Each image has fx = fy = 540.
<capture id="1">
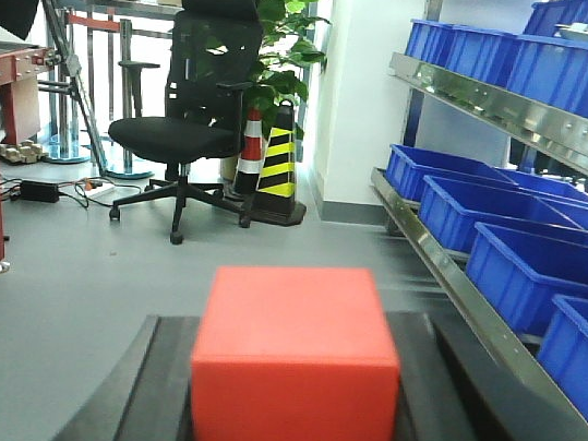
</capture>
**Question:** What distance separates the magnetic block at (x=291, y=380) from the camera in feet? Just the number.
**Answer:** 0.3

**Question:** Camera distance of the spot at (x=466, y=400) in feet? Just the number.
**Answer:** 0.3

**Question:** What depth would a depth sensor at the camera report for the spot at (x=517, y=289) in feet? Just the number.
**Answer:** 4.6

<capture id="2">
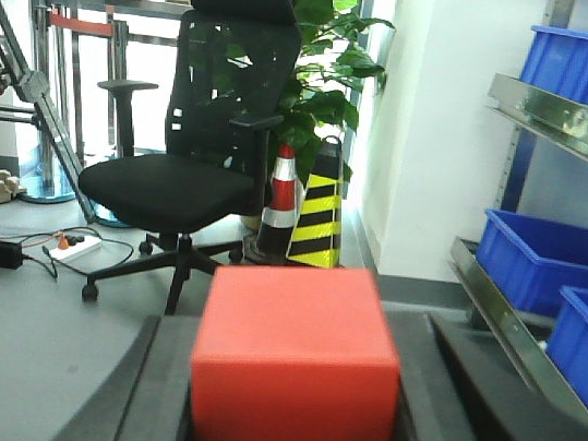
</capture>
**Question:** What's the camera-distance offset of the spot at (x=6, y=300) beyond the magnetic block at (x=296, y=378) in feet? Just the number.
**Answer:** 5.8

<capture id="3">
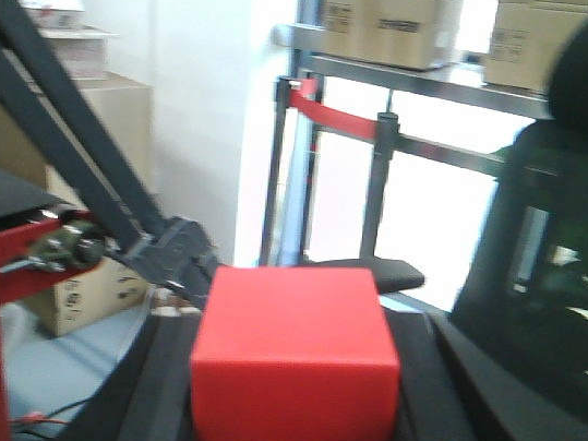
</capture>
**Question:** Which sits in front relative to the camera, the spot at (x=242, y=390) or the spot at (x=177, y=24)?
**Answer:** spot at (x=242, y=390)

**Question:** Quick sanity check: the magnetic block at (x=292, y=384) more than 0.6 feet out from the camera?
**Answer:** No.

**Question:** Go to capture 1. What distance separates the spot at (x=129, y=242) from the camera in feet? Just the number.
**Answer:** 8.0

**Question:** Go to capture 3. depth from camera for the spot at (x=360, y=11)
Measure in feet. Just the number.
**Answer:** 3.8

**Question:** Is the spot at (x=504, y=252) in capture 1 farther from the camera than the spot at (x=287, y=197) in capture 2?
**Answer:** No.

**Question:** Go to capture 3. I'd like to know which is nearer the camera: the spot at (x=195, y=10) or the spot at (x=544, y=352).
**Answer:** spot at (x=544, y=352)

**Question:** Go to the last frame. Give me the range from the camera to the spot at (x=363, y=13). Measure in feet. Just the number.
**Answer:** 3.7

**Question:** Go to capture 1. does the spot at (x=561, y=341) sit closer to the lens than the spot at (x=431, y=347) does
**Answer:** No.

